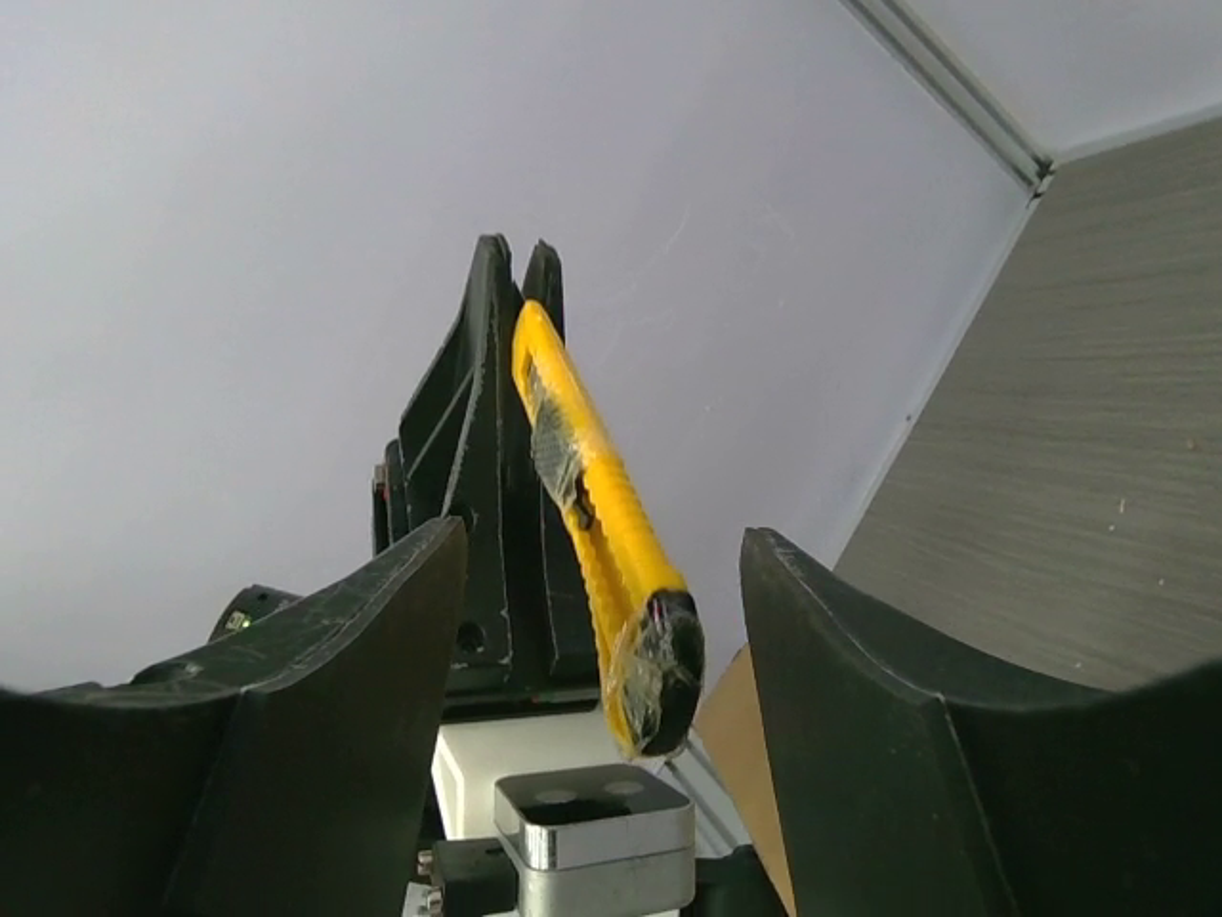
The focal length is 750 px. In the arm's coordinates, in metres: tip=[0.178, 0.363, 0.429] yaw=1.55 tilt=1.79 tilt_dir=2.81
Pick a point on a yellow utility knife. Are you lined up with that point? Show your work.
Yellow utility knife: pixel (642, 610)
Where the gripper would land if it went straight down: (604, 551)
Offset right in the picture: about 0.003 m
Offset up in the picture: about -0.016 m
Picture right, in the arm's axes = (cos(yaw), sin(yaw)) = (cos(1.55), sin(1.55)) = (0.021, 1.000)
Picture up, in the arm's axes = (-sin(yaw), cos(yaw)) = (-1.000, 0.021)
Move = offset right * picture right + offset up * picture up = 0.003 * (0.021, 1.000) + (-0.016) * (-1.000, 0.021) = (0.016, 0.003) m
Target = tip + move = (0.178, 0.363) + (0.016, 0.003) = (0.194, 0.366) m
Length of the move = sqrt(0.016^2 + 0.003^2) = 0.016 m
Lined up (within 0.02 m)? 0.016 < 0.02, so yes
